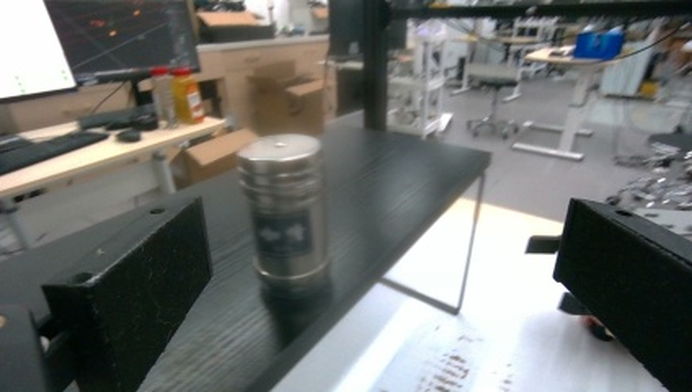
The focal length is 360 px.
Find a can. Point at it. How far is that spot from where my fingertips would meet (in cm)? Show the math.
Where the fingertips would meet: at (376, 220), depth ≈ 11.4 cm
Can: at (283, 216), depth ≈ 16.6 cm
Ahead = object depth − fingertip depth = 16.6 − 11.4 = 5.2 cm
Right of the fingertips ≈ -3.9 cm
Down from the fingertips ≈ 0.2 cm
Total distance = √(ahead² + right² + down²) = √(5.2² + (-3.9)² + 0.2²) = 6.5 cm
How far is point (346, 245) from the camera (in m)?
0.23
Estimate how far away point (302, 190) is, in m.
0.16
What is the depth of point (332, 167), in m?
0.35
